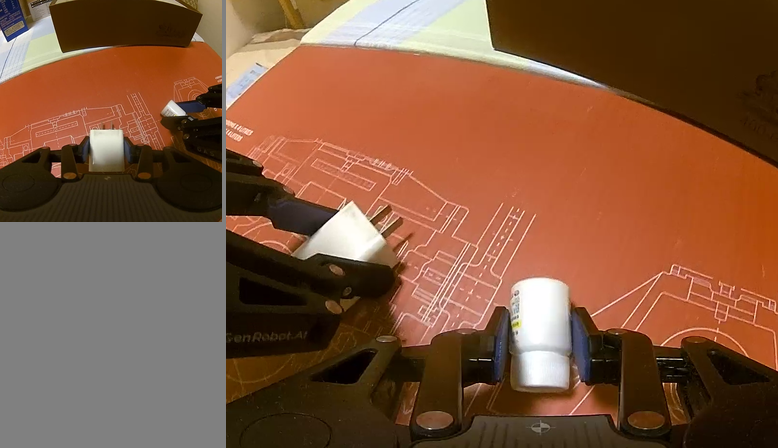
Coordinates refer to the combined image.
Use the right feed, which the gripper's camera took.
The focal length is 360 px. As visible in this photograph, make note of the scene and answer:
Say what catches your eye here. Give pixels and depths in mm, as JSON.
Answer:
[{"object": "small white plastic bottle", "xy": [540, 333], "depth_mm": 125}, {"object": "brown cardboard box", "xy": [686, 37], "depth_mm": 184}]

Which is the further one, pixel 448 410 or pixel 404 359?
pixel 404 359

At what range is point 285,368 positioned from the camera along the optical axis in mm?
168

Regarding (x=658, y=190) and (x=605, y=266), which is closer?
(x=605, y=266)

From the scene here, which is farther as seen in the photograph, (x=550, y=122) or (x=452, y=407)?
(x=550, y=122)

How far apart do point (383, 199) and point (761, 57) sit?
25.4 cm

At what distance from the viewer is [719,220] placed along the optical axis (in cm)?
19.0

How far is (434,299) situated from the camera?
0.604 feet

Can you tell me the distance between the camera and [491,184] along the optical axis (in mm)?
222

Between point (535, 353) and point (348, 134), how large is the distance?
0.755 feet

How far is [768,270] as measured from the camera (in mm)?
167

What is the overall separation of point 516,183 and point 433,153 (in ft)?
0.21

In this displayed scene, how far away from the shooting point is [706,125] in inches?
8.90

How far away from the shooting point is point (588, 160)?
225 millimetres

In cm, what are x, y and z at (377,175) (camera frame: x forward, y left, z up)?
(23.7, 8.5, 3.3)

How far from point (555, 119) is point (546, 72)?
59 mm

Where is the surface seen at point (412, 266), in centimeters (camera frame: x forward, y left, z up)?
(19.6, 5.0, -2.4)

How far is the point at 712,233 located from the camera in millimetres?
186
